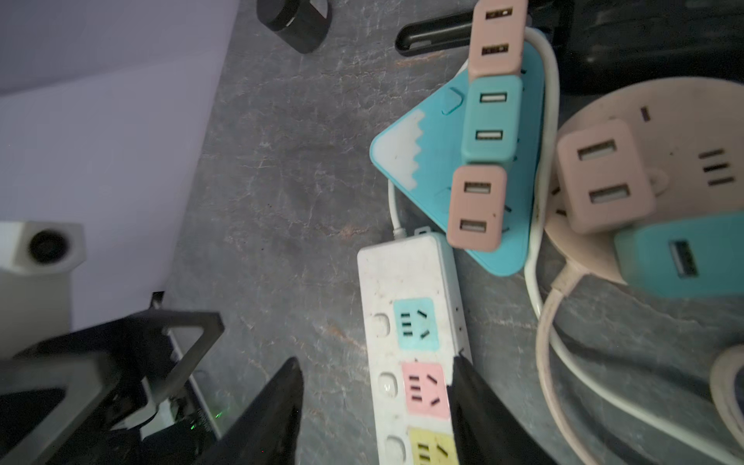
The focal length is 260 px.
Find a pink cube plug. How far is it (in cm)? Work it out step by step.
Pixel: (477, 207)
Opposite edges: (450, 204), (503, 210)
Apparent span = sqrt((503 - 450)^2 + (210 - 204)^2) = 53 px
Physical span ≈ 2.6 cm
Depth = focal length * physical span / apparent span = 260 * 2.6 / 53 = 12.8 cm
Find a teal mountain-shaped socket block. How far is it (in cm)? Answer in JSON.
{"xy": [438, 152], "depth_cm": 18.4}
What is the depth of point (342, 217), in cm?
28.4
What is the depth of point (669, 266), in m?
0.10
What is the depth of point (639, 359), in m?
0.15
